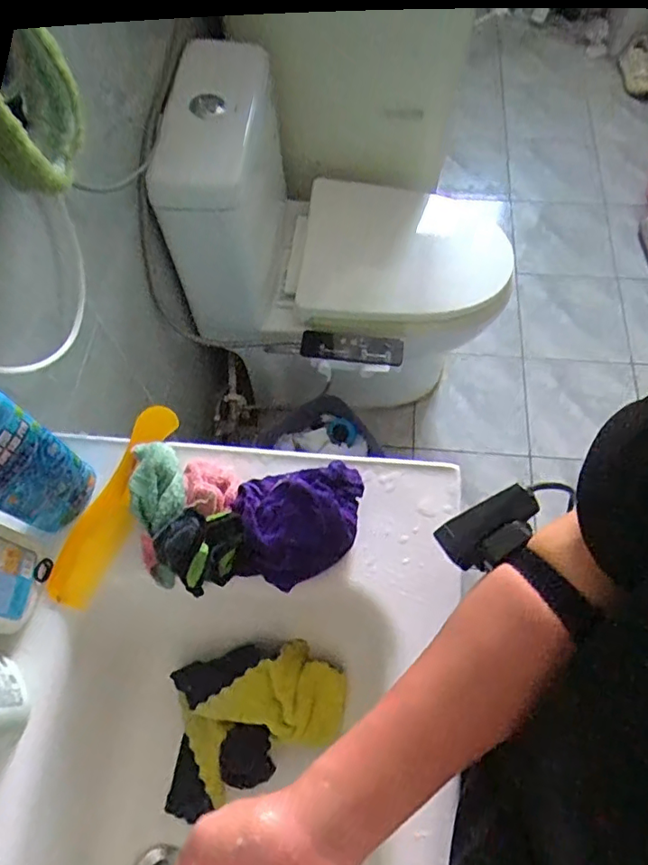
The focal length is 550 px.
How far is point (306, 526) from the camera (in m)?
0.48
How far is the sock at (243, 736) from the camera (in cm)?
54.5
